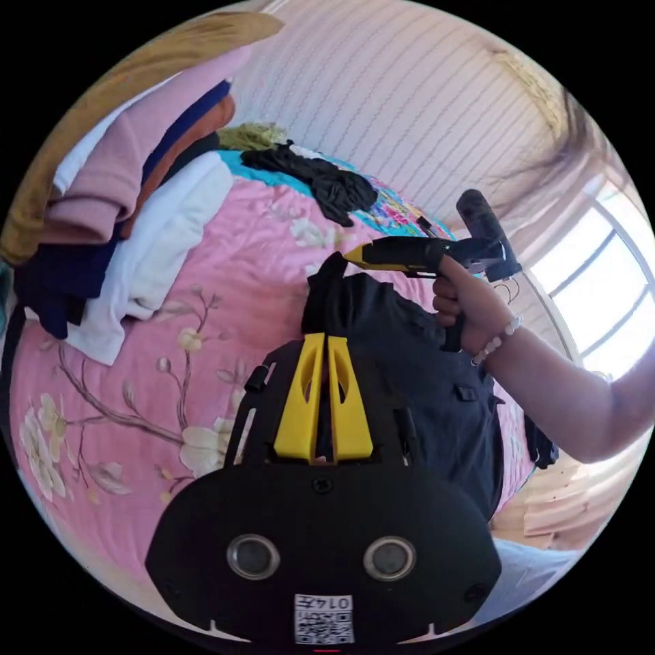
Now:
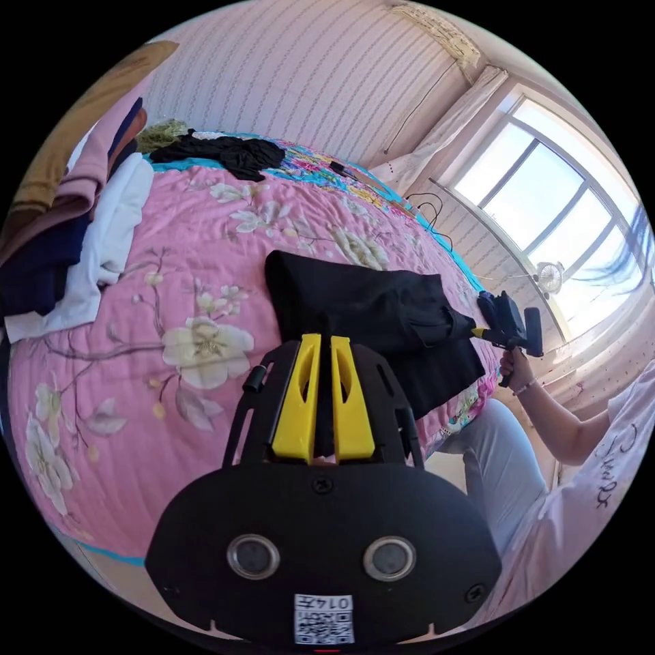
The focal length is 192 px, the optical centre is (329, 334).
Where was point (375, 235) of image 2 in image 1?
hidden
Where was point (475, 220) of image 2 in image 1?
[542, 310]
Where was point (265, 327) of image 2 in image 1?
hidden
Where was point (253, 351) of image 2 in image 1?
hidden
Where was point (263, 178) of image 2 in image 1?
[351, 224]
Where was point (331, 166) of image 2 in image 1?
[418, 221]
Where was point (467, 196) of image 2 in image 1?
[541, 281]
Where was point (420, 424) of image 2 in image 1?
hidden
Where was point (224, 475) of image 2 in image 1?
on the gripper
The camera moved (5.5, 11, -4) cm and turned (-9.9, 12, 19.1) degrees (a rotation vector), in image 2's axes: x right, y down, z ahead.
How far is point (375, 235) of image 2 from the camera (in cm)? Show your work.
In image 1: hidden, so can't triangulate
Depth ≈ 56.5 cm
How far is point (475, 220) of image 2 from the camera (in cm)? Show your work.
In image 1: (542, 310)
Lens distortion: too large to triangulate
Depth ≈ 131.3 cm
